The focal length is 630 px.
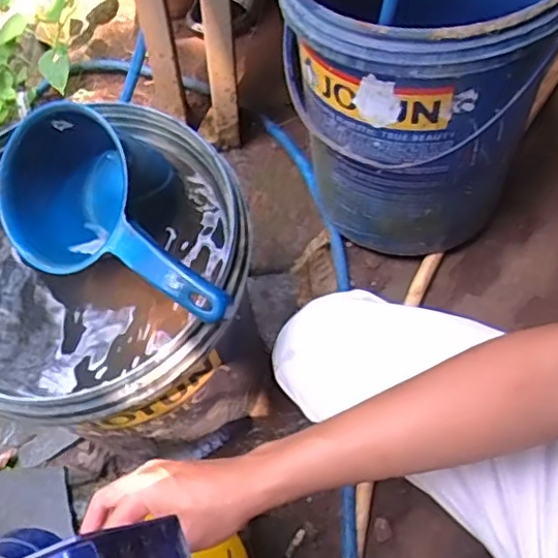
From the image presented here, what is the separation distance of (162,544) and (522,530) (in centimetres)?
30.9

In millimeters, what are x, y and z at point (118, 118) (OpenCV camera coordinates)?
(-161, -161, 612)

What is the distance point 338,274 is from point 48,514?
508 mm

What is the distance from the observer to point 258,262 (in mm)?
950

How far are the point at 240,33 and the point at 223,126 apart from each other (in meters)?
0.280

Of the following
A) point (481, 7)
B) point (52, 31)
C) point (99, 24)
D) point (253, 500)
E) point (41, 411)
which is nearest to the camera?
point (253, 500)

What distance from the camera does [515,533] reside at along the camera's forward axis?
51.7cm

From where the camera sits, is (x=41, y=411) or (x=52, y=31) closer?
(x=41, y=411)

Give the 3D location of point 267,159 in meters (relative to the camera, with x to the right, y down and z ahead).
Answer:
(-0.022, -0.200, 1.045)

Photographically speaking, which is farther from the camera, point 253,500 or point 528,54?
point 528,54

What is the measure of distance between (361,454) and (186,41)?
919mm

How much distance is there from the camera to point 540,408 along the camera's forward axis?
0.422 metres

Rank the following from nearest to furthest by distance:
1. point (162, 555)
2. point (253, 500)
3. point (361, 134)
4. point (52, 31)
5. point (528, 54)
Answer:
point (162, 555), point (253, 500), point (528, 54), point (361, 134), point (52, 31)

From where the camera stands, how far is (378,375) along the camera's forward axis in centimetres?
60.9

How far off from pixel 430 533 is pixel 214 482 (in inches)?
16.70

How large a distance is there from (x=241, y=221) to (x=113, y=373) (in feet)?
0.565

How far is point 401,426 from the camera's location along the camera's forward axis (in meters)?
0.444

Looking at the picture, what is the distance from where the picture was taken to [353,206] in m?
0.857

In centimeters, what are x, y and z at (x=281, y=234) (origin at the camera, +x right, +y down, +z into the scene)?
(0.2, -7.1, 99.3)

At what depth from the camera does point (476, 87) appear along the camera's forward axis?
0.641 meters

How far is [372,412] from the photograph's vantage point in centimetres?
45.0

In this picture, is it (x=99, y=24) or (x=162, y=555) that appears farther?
(x=99, y=24)

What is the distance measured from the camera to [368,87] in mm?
658
